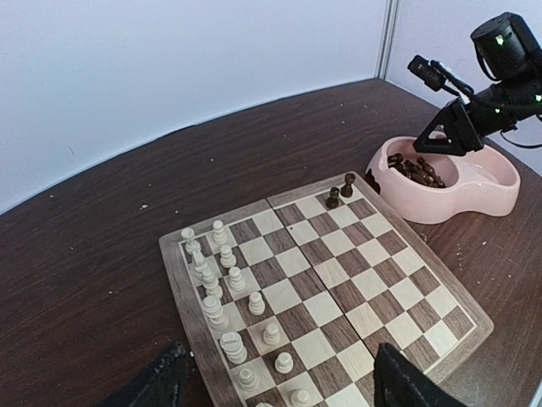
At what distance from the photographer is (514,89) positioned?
0.772ft

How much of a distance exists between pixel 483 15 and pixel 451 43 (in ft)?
0.422

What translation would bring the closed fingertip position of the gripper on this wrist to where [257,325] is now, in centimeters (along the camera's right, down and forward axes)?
(-2.1, 5.2, 15.7)

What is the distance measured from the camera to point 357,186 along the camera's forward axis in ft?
1.262

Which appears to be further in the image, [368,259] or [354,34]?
[354,34]

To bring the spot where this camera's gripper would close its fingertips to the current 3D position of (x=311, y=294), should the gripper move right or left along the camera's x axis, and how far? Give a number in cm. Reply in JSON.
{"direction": "right", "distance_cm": 3.2}

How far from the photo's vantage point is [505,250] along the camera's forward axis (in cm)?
33.5

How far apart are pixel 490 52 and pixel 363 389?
0.366m

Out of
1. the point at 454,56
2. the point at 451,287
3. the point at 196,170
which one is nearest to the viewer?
the point at 451,287

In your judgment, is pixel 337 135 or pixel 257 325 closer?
pixel 257 325

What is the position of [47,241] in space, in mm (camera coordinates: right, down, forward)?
(-355, 45, 337)

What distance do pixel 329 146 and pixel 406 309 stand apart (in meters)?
0.323

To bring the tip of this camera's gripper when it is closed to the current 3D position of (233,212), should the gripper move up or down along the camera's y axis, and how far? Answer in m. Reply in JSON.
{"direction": "up", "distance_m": 0.053}

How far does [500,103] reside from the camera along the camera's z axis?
0.836 feet

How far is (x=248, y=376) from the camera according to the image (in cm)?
18.5

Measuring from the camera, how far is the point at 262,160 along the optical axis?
0.462 meters

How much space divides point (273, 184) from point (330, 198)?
0.100m

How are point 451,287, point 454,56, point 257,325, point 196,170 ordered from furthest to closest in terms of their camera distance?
point 454,56 → point 196,170 → point 451,287 → point 257,325

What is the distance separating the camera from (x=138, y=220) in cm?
37.0

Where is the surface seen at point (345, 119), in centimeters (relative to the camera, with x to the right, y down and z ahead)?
(14.2, -19.5, 57.1)

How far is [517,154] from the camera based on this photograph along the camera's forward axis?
52.7cm

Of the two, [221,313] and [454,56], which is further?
[454,56]

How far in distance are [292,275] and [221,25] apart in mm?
490

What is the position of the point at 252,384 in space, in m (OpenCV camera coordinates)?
(-0.020, 0.136, 0.196)

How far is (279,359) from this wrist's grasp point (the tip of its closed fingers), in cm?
13.1

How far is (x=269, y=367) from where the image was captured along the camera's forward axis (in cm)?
22.3

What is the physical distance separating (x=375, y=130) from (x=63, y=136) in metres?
0.616
